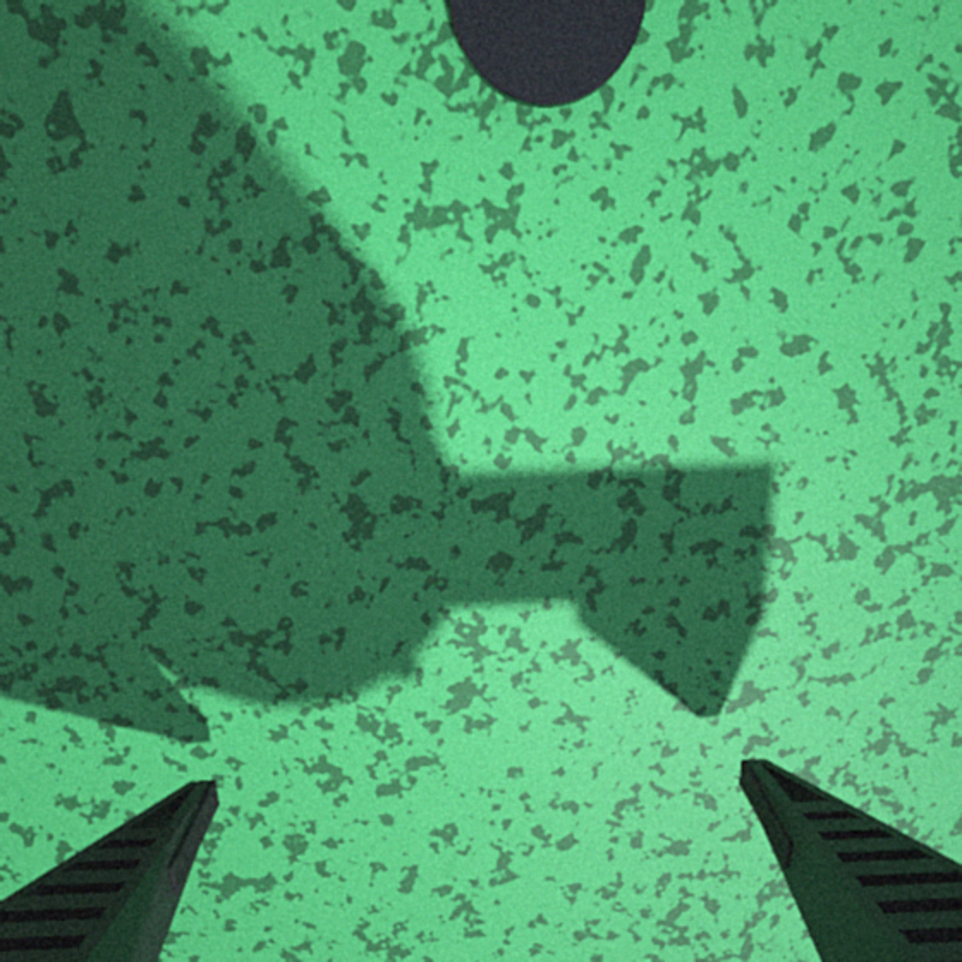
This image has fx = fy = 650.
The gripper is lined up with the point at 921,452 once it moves 7 centimeters to the right and 5 centimeters up.
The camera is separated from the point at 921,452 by 10 centimeters.
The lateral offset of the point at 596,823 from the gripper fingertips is 2 centimeters to the right.
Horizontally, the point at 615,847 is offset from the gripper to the right.
